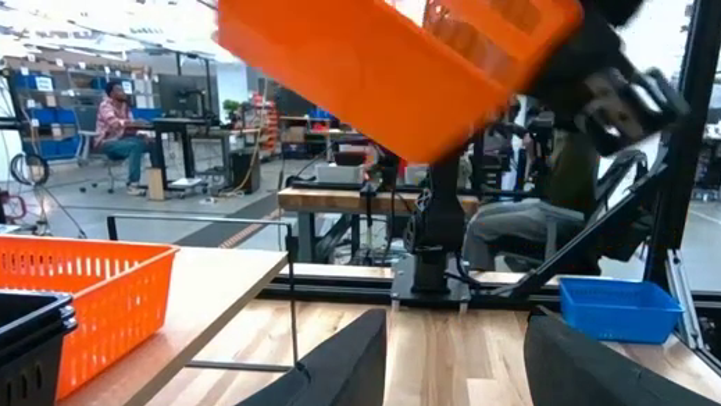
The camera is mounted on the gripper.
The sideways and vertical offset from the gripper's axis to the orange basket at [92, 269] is 25.6 cm to the left and 6.8 cm down.
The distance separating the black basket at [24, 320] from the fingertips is 18.0 cm.
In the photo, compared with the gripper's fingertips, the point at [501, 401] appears lower.
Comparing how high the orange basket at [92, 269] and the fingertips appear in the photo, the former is higher.
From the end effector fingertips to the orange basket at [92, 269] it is 33.8 cm.
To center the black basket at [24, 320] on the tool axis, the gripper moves 16.8 cm to the left and 3.0 cm down.
